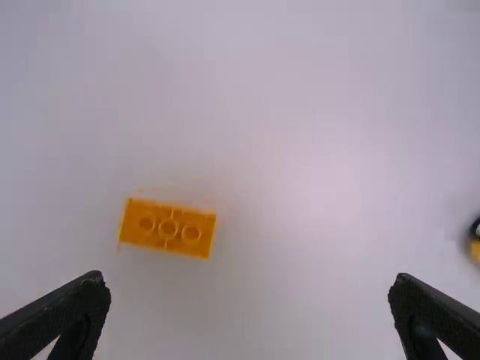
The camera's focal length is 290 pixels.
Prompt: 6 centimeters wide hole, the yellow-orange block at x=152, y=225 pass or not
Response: yes

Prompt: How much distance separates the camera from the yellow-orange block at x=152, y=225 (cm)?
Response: 20 centimeters

